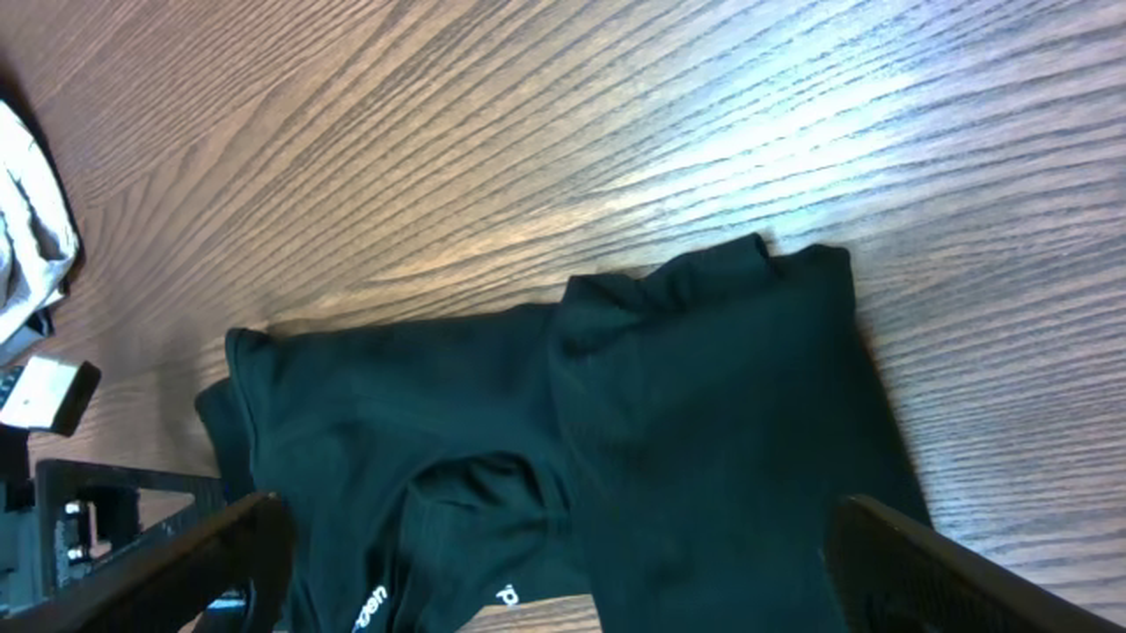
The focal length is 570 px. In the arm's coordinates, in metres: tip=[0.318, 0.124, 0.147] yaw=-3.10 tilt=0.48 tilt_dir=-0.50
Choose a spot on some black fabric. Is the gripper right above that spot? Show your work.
Black fabric: at (607, 445)
Spot straight below the gripper: (700, 350)
Gap right in the picture: about -0.034 m
Gap up in the picture: about -0.043 m
Picture right, in the arm's axes = (cos(yaw), sin(yaw)) = (cos(-3.10), sin(-3.10)) = (-0.999, -0.042)
Picture up, in the arm's axes = (-sin(yaw), cos(yaw)) = (0.042, -0.999)
Move = gap right * picture right + gap up * picture up = -0.034 * (-0.999, -0.042) + (-0.043) * (0.042, -0.999) = (0.032, 0.044) m
New position = tip + move = (0.318, 0.124) + (0.032, 0.044) = (0.350, 0.168) m
Distance to move = sqrt(0.032^2 + 0.044^2) = 0.054 m
Lined up (within 0.02 m)? 0.054 >= 0.02, so no
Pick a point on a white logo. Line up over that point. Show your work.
White logo: at (377, 598)
Spot straight below the gripper: (700, 350)
Gap right in the picture: about -0.147 m
Gap up in the picture: about -0.140 m
Picture right, in the arm's axes = (cos(yaw), sin(yaw)) = (cos(-3.10), sin(-3.10)) = (-0.999, -0.042)
Picture up, in the arm's axes = (-sin(yaw), cos(yaw)) = (0.042, -0.999)
Move = gap right * picture right + gap up * picture up = -0.147 * (-0.999, -0.042) + (-0.140) * (0.042, -0.999) = (0.141, 0.146) m
New position = tip + move = (0.318, 0.124) + (0.141, 0.146) = (0.459, 0.270) m
Distance to move = sqrt(0.141^2 + 0.146^2) = 0.203 m
Lined up before the move (within 0.02 m)? 0.203 >= 0.02, so no
